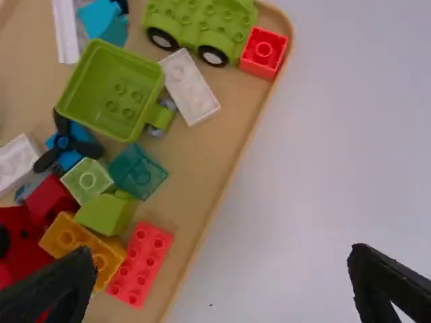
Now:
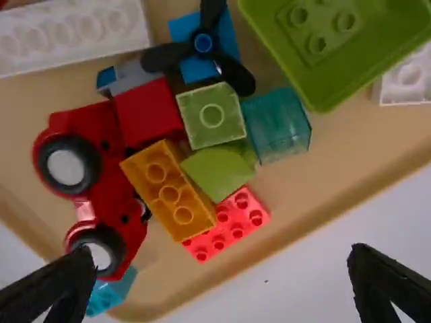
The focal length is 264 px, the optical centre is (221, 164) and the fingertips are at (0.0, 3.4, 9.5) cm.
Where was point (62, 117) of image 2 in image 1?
out of view
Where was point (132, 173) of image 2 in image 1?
[49, 247]
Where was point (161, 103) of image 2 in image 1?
[51, 188]
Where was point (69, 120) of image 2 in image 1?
out of view
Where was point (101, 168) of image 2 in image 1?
[9, 246]
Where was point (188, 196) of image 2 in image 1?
[95, 246]
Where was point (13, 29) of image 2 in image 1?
out of view
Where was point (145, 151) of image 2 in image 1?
[52, 225]
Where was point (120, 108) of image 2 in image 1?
[28, 204]
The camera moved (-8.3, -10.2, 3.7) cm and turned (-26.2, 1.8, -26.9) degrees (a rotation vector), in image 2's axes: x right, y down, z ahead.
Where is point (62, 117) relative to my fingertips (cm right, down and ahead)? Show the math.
In image 1: out of view, so can't triangulate
Depth ≈ 12.3 cm
Right of the camera = (x − centre x) × depth / focal length = (62 − 221) × 12.3 / 264 = -7.4 cm
Down from the camera = (y − centre y) × depth / focal length = (117 − 164) × 12.3 / 264 = -2.2 cm
From the fingertips = (right, down, depth) − fingertips = (-7.4, -2.2, 12.3) − (0.0, 3.4, 9.5) = (-7.4, -5.6, 2.8) cm
Between the fingers? no
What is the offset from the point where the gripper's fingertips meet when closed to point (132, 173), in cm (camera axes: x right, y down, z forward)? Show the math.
In image 1: (49, 247)
Lens distortion: small
Without the rotation = (49, 247) rotated by (26.2, -1.8, 26.9) degrees = (40, 34)
Disparity in y = 34 − 173 = -139 px
Pixels from centre = 34 − 164 = -130 px
Depth = (focal length × move down − pixels from centre × move ahead) / disparity = (264 × (-10.2) − (-130) × 3.7) / (-139) = (-2692.8 − (-481)) / (-139) = -2211.8 / (-139) = 15.9 cm
Right of the camera = (x − centre x) × depth / focal length = (132 − 221) × 15.9 / 264 = -5.4 cm
Down from the camera = (y − centre y) × depth / focal length = (173 − 164) × 15.9 / 264 = 0.5 cm
From the fingertips = (right, down, depth) − fingertips = (-5.4, 0.5, 15.9) − (0.0, 3.4, 9.5) = (-5.4, -2.9, 6.4) cm
Between the fingers? no
